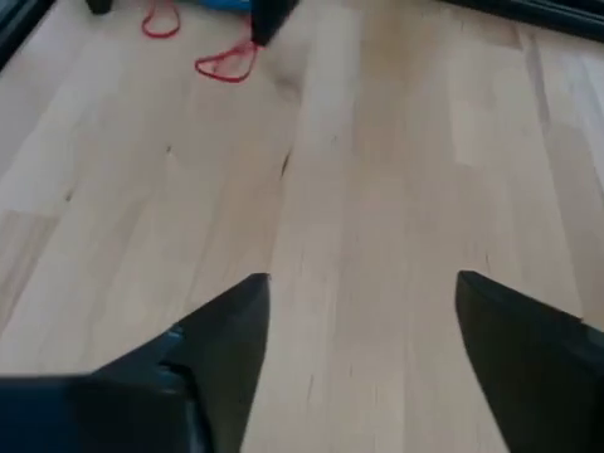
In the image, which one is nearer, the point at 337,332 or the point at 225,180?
the point at 337,332

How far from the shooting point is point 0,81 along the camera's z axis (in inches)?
12.59

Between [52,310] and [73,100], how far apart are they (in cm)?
16.9

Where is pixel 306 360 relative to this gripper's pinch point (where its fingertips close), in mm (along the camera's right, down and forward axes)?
(-12, 64, 141)

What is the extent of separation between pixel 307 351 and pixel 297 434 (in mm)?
46

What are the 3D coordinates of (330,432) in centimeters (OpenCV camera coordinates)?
(1.6, 11.7, 23.2)

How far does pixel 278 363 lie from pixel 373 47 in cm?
32.3

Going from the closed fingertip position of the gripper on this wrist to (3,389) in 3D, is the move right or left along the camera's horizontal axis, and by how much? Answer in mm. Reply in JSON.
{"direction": "left", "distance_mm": 41}

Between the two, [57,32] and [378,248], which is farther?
[57,32]

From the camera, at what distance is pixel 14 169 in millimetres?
285

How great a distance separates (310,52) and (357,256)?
0.713 feet

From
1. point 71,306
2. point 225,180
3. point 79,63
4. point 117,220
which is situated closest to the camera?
point 71,306

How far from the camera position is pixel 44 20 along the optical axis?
35.9 centimetres

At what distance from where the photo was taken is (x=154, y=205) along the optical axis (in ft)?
0.941

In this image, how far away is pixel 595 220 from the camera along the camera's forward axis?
13.44 inches

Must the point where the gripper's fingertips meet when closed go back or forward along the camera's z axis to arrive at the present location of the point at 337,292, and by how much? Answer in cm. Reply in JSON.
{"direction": "forward", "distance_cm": 16.6}

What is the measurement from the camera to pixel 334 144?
1.112ft

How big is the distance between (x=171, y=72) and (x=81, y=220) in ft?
0.504

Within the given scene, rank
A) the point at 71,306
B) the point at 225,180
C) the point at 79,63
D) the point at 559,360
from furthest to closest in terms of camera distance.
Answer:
the point at 79,63
the point at 225,180
the point at 71,306
the point at 559,360

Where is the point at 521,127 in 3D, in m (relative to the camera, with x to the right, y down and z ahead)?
(0.214, -0.096, 0.386)

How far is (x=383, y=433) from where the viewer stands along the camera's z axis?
236 millimetres

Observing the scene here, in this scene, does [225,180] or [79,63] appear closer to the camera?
[225,180]

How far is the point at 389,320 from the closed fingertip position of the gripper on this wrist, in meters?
0.173

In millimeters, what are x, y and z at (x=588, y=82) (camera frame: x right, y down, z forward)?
(322, -162, 441)

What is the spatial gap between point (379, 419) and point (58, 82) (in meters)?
0.341

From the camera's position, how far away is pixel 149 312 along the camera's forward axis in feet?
0.822

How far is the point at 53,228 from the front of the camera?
0.880ft
